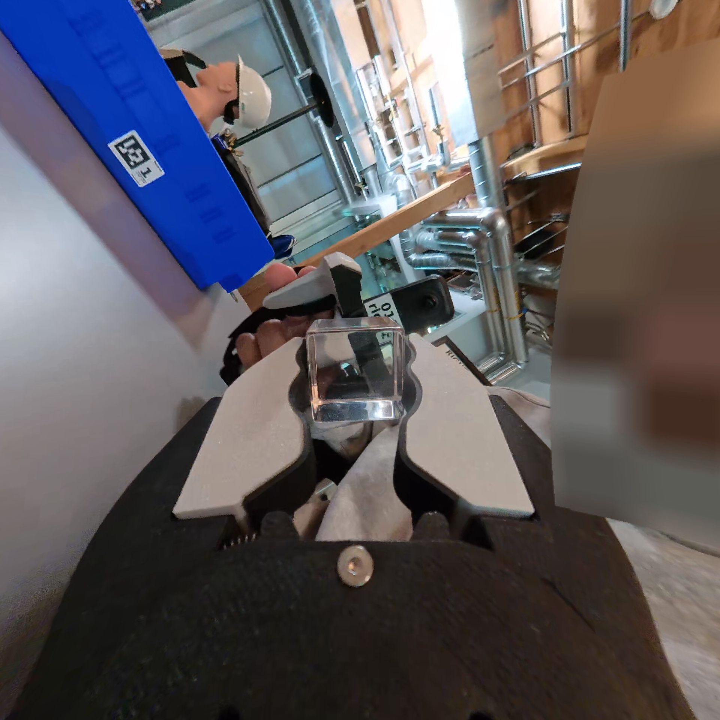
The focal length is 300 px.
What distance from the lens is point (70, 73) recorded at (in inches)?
10.43

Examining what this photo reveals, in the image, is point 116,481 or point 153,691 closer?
point 153,691

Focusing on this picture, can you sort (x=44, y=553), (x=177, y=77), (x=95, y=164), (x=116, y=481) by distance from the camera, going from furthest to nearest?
(x=177, y=77) → (x=95, y=164) → (x=116, y=481) → (x=44, y=553)

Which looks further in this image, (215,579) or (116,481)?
(116,481)

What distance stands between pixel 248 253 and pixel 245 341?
176 mm

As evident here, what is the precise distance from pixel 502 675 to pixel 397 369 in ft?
0.29

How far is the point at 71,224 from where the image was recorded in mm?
191

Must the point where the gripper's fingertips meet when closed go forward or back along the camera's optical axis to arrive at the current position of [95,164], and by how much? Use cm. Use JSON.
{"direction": "forward", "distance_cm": 13.7}

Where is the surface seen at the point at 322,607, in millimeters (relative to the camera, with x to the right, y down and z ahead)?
(-6, 37, 45)

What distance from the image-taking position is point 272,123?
2.66m

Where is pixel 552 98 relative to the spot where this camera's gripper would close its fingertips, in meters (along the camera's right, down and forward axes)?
(1.602, -2.161, 2.362)

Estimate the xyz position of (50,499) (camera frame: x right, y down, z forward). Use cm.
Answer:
(-9.9, 4.5, 9.7)

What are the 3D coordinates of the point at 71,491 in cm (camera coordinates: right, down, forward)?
(-9.9, 4.5, 10.4)

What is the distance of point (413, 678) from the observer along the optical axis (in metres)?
0.04

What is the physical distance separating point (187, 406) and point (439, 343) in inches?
35.71

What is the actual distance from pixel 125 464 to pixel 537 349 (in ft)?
12.13

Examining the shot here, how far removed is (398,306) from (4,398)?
24.3cm

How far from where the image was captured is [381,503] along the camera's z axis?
277 mm

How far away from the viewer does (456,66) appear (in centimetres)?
213.5

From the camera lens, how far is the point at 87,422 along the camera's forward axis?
12.4 cm

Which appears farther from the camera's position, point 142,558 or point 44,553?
point 44,553

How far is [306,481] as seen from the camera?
2.89 inches

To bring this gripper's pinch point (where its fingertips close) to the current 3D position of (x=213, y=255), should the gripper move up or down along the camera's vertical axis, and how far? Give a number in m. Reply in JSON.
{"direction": "up", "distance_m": 0.113}

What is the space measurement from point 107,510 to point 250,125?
6.019 ft

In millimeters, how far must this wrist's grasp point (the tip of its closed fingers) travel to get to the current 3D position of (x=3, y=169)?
209

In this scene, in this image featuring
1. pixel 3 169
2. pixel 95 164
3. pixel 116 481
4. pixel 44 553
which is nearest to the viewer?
pixel 44 553

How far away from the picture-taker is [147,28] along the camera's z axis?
15.545 ft
